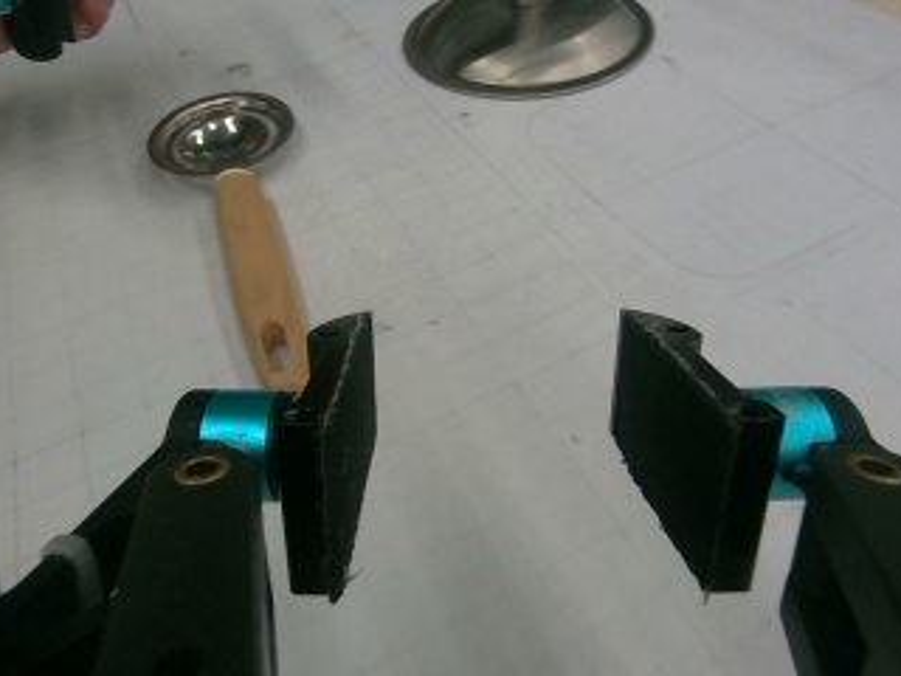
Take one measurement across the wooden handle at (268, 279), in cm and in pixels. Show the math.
Real span: about 2.5 cm
Edge pixels: (230, 288), (294, 274)
Span in the image = sqrt((294 - 230)^2 + (288 - 274)^2) = 66 px
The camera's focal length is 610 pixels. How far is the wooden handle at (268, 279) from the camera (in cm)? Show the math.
Depth = focal length * real span / span in the image = 610 * 2.5 / 66 = 23.1 cm
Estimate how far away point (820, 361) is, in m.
0.20
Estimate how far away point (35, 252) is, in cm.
28.7
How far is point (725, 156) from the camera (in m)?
0.28
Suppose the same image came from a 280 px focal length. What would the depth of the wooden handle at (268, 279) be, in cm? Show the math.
Depth = focal length * real span / span in the image = 280 * 2.5 / 66 = 10.6 cm
